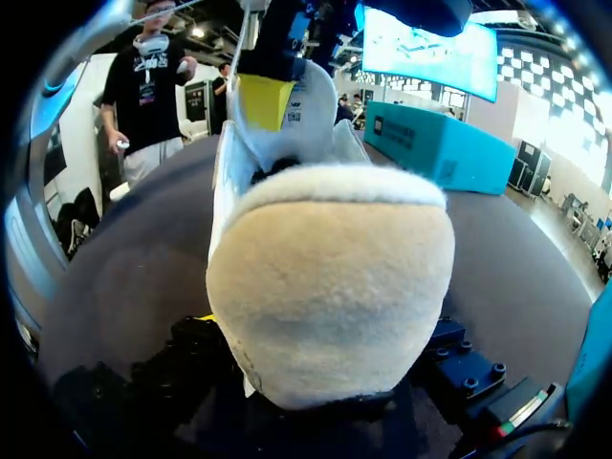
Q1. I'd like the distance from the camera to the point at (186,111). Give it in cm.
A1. 325.9 centimeters

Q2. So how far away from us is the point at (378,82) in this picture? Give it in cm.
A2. 341.2 centimeters

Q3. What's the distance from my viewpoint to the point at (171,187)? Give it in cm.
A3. 29.9 centimeters

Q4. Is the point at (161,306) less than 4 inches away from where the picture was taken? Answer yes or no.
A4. no

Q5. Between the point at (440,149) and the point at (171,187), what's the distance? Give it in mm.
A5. 492 millimeters

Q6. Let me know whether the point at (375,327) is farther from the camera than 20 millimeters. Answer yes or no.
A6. yes

